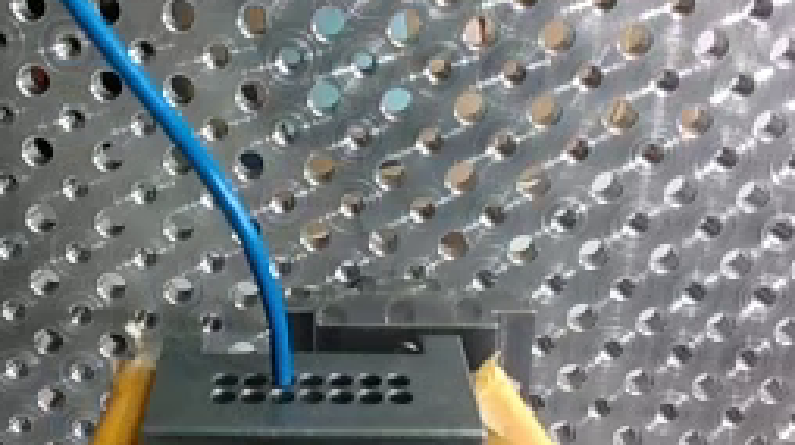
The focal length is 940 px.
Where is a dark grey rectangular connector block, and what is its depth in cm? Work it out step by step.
Pixel: (374, 427)
Opposite edges: (141, 428), (478, 412)
Span in pixels = sqrt((478 - 141)**2 + (428 - 412)**2) = 337 px
True span ~ 4.3 cm
Distance = focal length * true span / span in pixels = 940 * 4.3 / 337 = 12.0 cm
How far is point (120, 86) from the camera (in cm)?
29.5
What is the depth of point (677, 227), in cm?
30.5
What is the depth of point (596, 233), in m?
0.307
